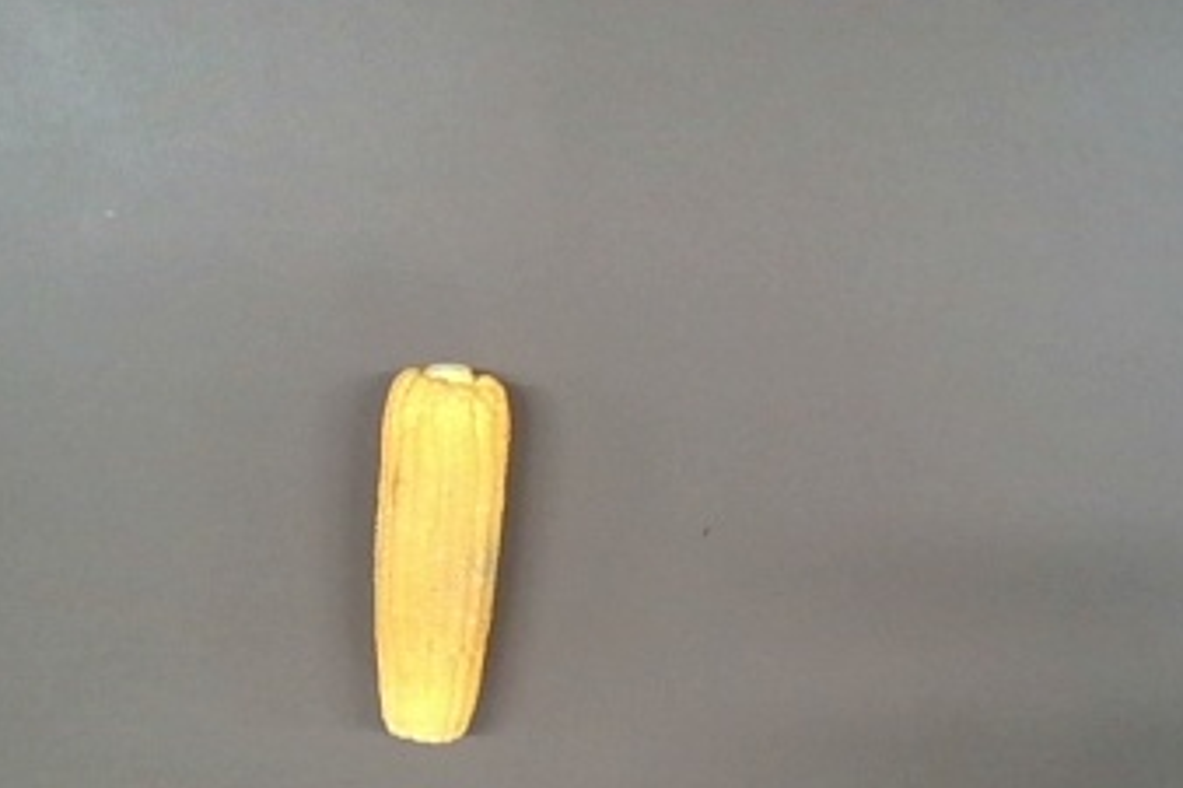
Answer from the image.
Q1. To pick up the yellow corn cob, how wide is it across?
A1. 4.9 cm

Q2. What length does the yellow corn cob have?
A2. 15.4 cm

